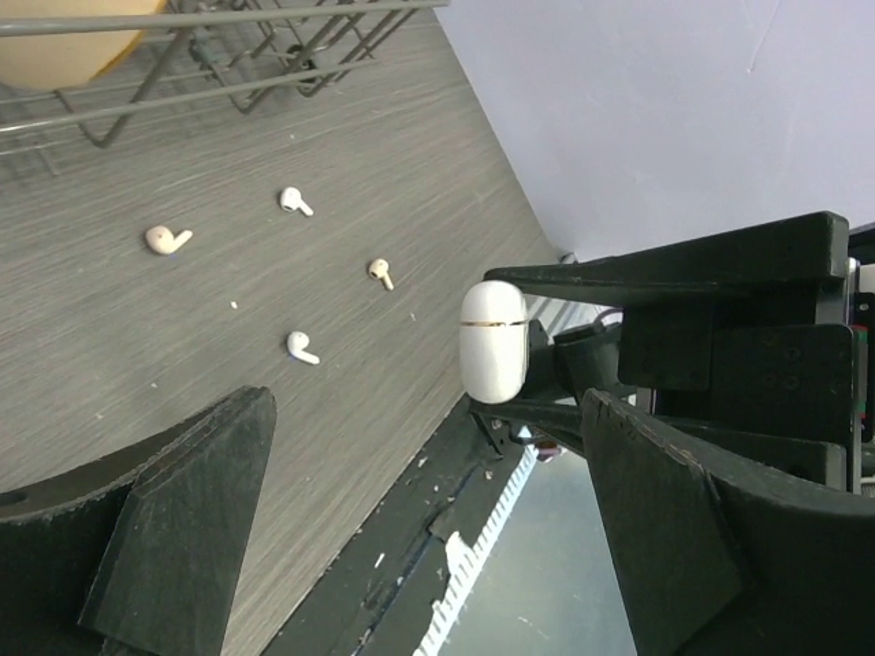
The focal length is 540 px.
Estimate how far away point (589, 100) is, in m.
0.717
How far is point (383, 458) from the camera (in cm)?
44.4
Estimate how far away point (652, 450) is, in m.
0.100
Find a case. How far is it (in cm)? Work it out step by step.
Location: (492, 343)
Endpoints: (495, 280), (495, 403)
Size in the image = 403 - 280 = 123 px
Physical size ≈ 4.3 cm
Distance from the camera = focal length * physical size / size in the image = 540 * 4.3 / 123 = 18.9 cm
